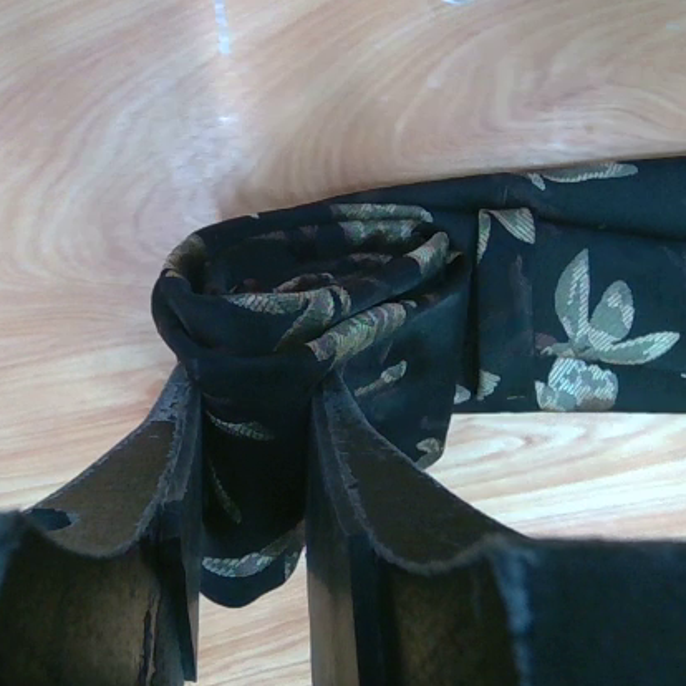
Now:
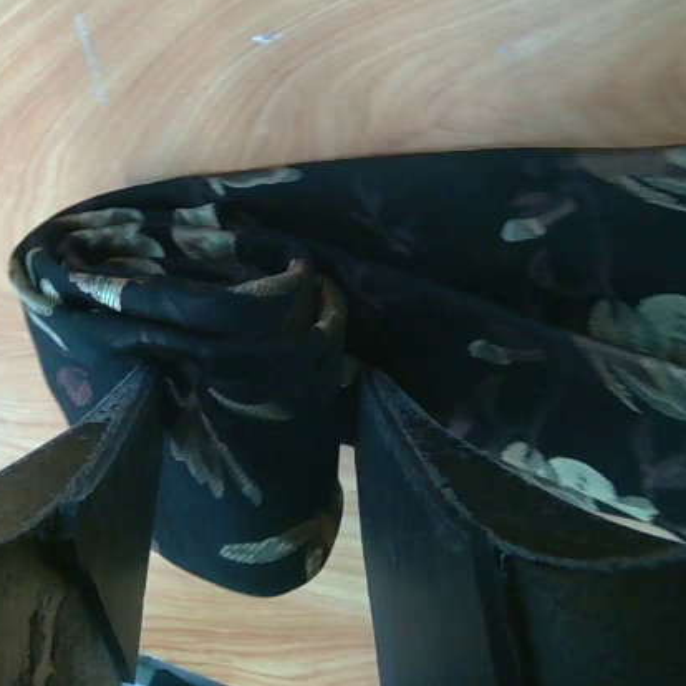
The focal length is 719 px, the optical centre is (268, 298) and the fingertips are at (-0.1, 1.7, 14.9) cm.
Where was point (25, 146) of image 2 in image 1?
[75, 101]
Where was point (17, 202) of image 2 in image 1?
[37, 172]
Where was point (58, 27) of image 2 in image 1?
out of view
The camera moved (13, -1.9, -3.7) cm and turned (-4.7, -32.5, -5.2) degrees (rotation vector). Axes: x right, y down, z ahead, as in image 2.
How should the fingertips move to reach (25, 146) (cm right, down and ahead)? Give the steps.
Same point in image 1: (75, 101)
Lens distortion: small
Without the rotation = (75, 101) rotated by (4.7, 32.5, 5.2) degrees = (518, 32)
Parallax in x = 518 - 25 = 493 px
Pixels from centre = 518 - 268 = 250 px
Depth = (focal length * move right - pixels from centre * move ahead) / parallax = (719 * 13 - 250 * (-3.7)) / 493 = (9347 - (-925)) / 493 = 10272 / 493 = 20.8 cm
Right of the camera = (x - centre x) * depth / focal length = (25 - 268) * 20.8 / 719 = -7.0 cm
Down from the camera = (y - centre y) * depth / focal length = (146 - 298) * 20.8 / 719 = -4.4 cm
From the fingertips = (right, down, depth) - fingertips = (-7.0, -4.4, 20.8) - (-0.1, 1.7, 14.9) = (-6.9, -6.1, 5.9) cm
Would the fingertips close on that exact spot? no
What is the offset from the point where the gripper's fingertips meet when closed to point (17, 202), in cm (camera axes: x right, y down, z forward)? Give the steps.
Same point in image 1: (37, 172)
Lens distortion: small
Without the rotation = (37, 172) rotated by (4.7, 32.5, 5.2) degrees = (471, 109)
Parallax in x = 471 - 17 = 454 px
Pixels from centre = 471 - 268 = 203 px
Depth = (focal length * move right - pixels from centre * move ahead) / parallax = (719 * 13 - 203 * (-3.7)) / 454 = (9347 - (-751.1)) / 454 = 10098.1 / 454 = 22.2 cm
Right of the camera = (x - centre x) * depth / focal length = (17 - 268) * 22.2 / 719 = -7.7 cm
Down from the camera = (y - centre y) * depth / focal length = (202 - 298) * 22.2 / 719 = -3.0 cm
From the fingertips = (right, down, depth) - fingertips = (-7.7, -3.0, 22.2) - (-0.1, 1.7, 14.9) = (-7.6, -4.7, 7.3) cm
Would the fingertips close on that exact spot? no
